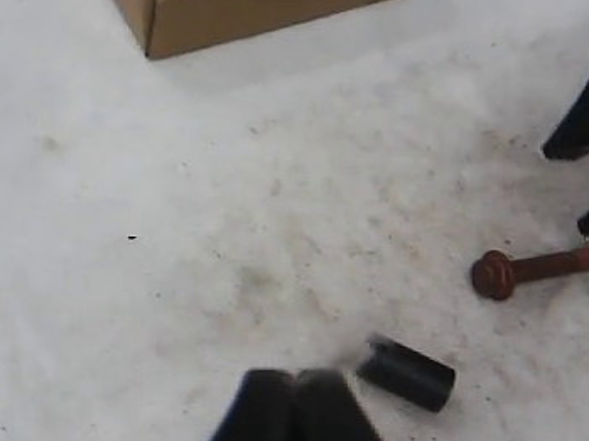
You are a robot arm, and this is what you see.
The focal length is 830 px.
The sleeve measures 0.7 inches across.
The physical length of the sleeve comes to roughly 1.3 inches.
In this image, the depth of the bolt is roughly 13.6 inches.
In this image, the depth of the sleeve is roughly 11.9 inches.
